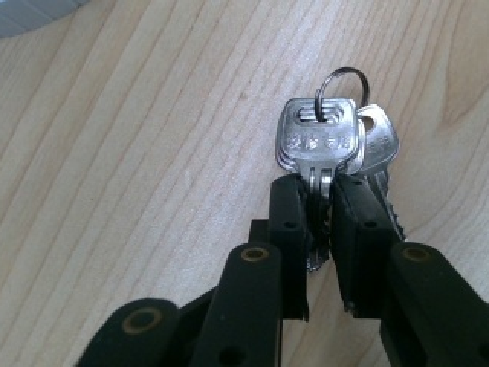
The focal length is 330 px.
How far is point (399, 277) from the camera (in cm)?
6.5
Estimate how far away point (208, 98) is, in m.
0.113
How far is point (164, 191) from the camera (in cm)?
11.3
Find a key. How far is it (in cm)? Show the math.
Position in the image: (320, 147)
Edges: (320, 123), (320, 265)
Size in the image = 265 - 123 = 142 px
True size ≈ 3.9 cm
Distance = focal length * true size / size in the image = 330 * 3.9 / 142 = 9.1 cm
